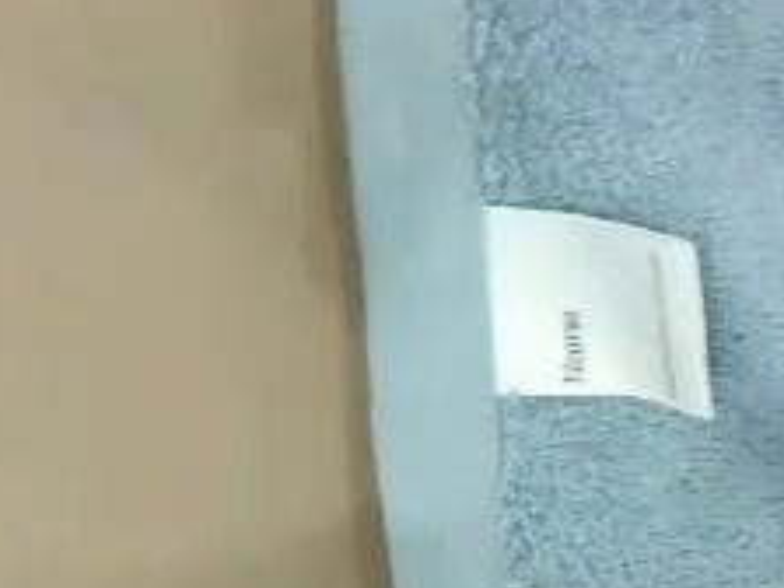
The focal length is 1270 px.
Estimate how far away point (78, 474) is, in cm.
19.9
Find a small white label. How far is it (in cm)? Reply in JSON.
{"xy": [600, 299], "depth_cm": 18.8}
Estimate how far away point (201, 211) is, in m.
0.184
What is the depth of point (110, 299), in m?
0.188
